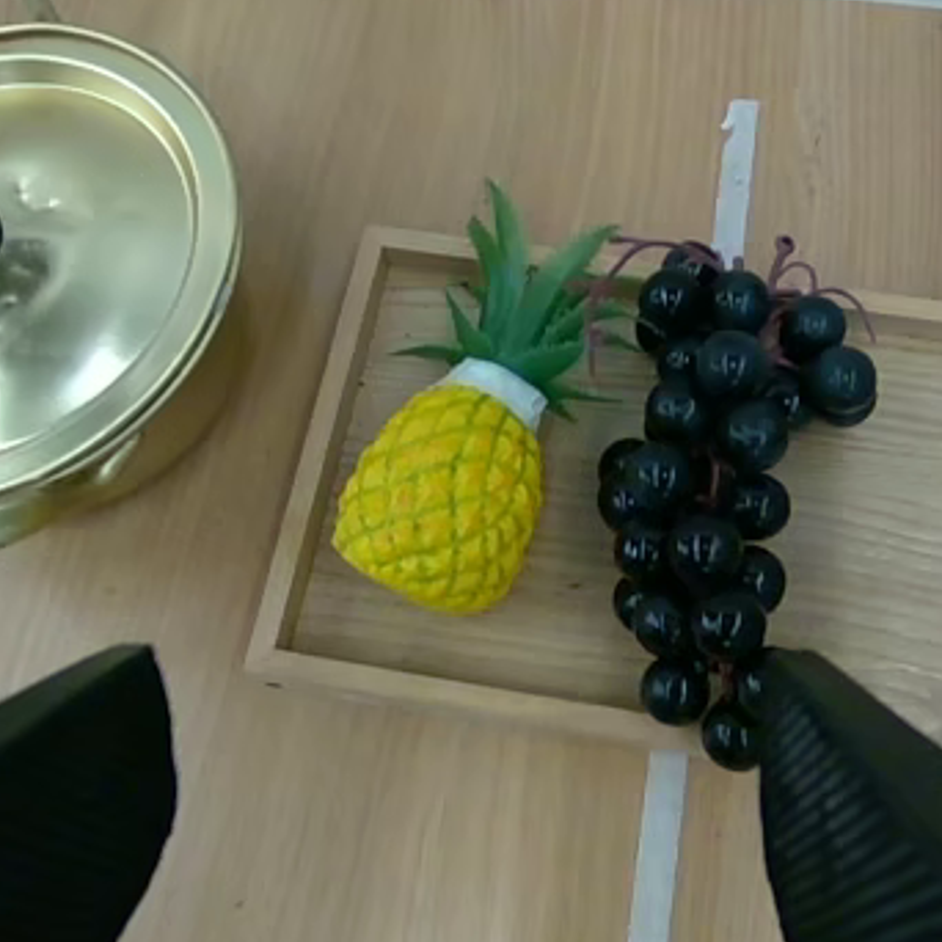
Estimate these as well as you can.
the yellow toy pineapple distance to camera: 300 millimeters
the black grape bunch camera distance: 311 millimeters
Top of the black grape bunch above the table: 67 millimeters
